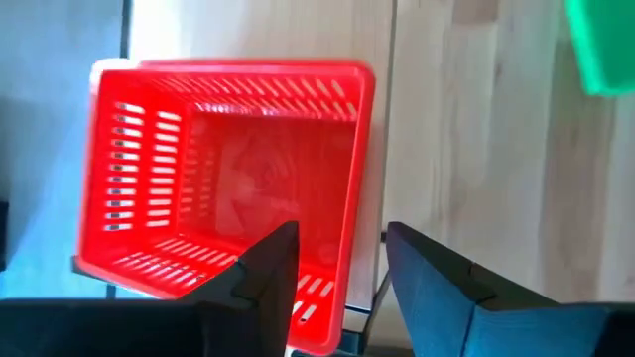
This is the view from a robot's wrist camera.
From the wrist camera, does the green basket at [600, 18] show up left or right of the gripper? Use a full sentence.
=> In this image, the green basket at [600, 18] sits on the gripper's right.
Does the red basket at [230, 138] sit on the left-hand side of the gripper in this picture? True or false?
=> True.
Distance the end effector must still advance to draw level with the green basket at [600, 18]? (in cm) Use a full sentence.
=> The forward offset of the green basket at [600, 18] from the gripper's fingertips along the gripper's pointing direction is 17.1 centimetres.
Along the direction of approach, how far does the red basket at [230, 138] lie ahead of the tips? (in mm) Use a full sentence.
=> Depth-wise, along the approach, the red basket at [230, 138] lies in front of the fingers by 106 millimetres.
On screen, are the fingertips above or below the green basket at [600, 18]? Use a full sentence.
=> The fingertips appear below the green basket at [600, 18] in the picture.
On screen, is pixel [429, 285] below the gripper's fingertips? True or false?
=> True.
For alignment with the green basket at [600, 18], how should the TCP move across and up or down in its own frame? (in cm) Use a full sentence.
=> To center the green basket at [600, 18] on the tool axis, the gripper moves 20.0 centimetres to the right and 8.9 centimetres up.
